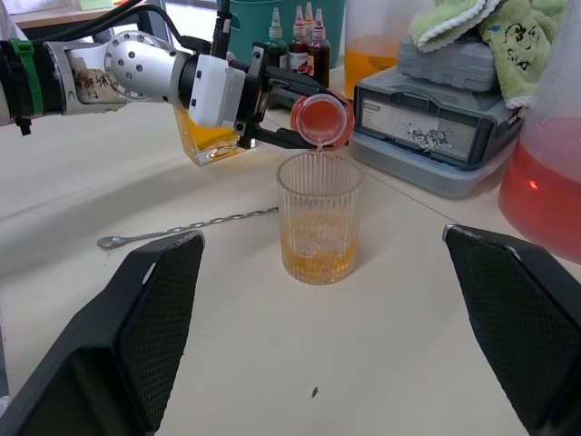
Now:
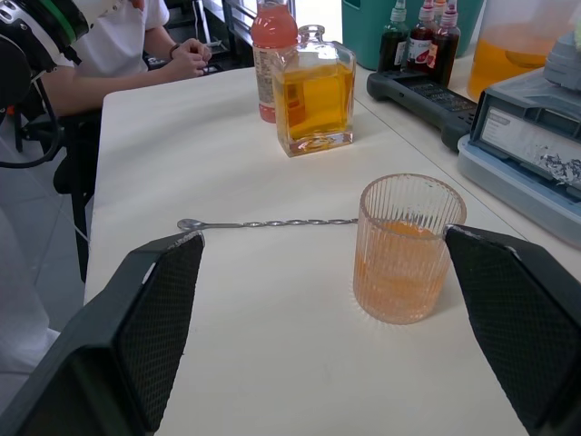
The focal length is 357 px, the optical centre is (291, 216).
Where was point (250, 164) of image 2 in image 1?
[161, 179]
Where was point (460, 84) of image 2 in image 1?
[338, 90]
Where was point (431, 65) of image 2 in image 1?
[311, 74]
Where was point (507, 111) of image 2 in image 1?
[377, 99]
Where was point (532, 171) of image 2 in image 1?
[404, 145]
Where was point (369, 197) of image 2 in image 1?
[281, 176]
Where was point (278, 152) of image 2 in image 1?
[187, 163]
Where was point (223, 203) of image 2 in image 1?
[142, 217]
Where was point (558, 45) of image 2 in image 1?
[402, 45]
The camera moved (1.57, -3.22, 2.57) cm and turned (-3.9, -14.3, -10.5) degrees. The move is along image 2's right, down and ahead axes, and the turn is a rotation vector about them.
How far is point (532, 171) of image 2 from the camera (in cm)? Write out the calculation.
Same point in image 1: (404, 145)
Lens distortion: small
Without the rotation = (404, 145) rotated by (3.9, 14.3, 10.5) degrees = (531, 143)
Parallax in y = 143 - 171 = -28 px
Pixels from centre = 143 - 216 = -73 px
Depth = (focal length * move down - pixels from centre * move ahead) / parallax = (357 * (-3.22) - (-73) * 2.57) / (-28) = (-1149.54 - (-187.61)) / (-28) = -961.93 / (-28) = 34.4 cm
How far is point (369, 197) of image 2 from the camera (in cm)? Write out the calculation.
Same point in image 1: (281, 176)
Lens distortion: small
Without the rotation = (281, 176) rotated by (3.9, 14.3, 10.5) degrees = (381, 157)
Parallax in y = 157 - 197 = -40 px
Pixels from centre = 157 - 216 = -59 px
Depth = (focal length * move down - pixels from centre * move ahead) / parallax = (357 * (-3.22) - (-59) * 2.57) / (-40) = (-1149.54 - (-151.63)) / (-40) = -997.91 / (-40) = 24.9 cm
